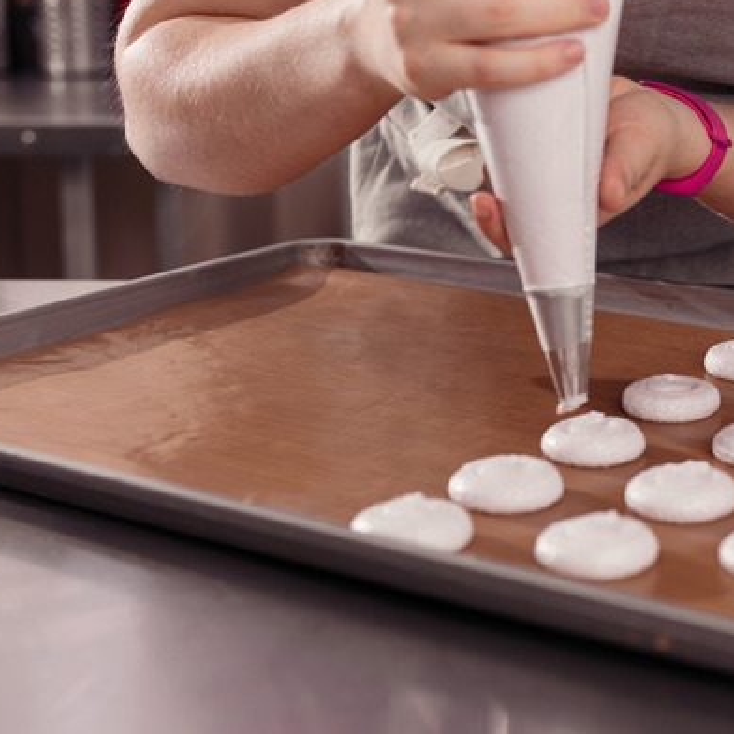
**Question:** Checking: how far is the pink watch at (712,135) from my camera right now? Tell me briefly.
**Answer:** The pink watch at (712,135) sits 1212 mm from the camera.

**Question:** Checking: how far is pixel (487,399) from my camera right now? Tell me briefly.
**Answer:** Pixel (487,399) sits 1138 mm from the camera.

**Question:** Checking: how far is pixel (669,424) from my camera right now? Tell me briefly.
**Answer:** Pixel (669,424) sits 1107 mm from the camera.

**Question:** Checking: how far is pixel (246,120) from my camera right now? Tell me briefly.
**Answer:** Pixel (246,120) sits 1159 mm from the camera.

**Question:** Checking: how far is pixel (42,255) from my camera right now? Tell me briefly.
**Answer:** Pixel (42,255) sits 2912 mm from the camera.

